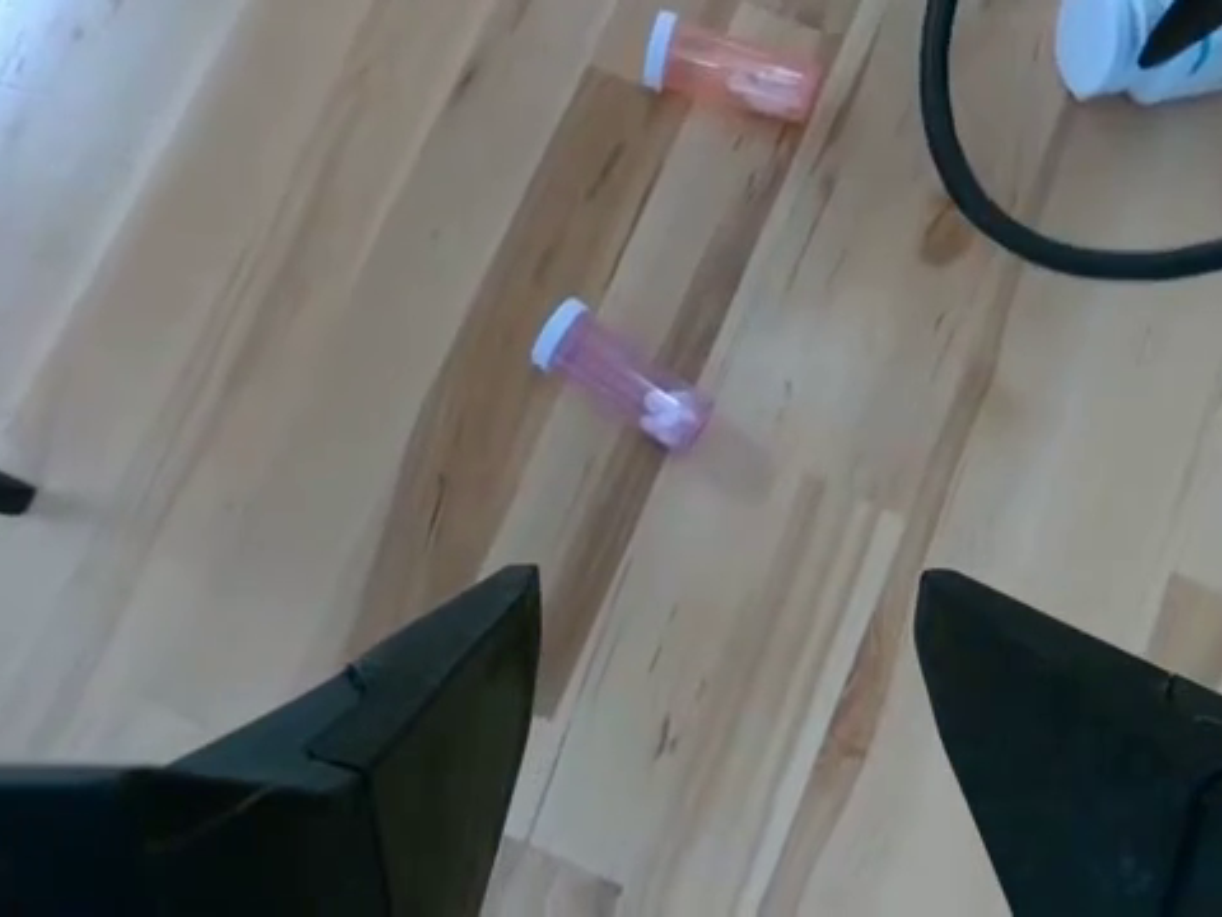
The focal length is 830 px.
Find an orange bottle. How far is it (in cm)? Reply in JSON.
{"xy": [701, 64], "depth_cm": 32.0}
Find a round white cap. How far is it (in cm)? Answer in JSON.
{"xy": [571, 309], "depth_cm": 28.4}
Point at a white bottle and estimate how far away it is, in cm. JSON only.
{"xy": [1215, 72], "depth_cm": 29.7}
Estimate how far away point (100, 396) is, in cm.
30.0
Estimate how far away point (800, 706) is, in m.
0.289
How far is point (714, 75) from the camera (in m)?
0.320
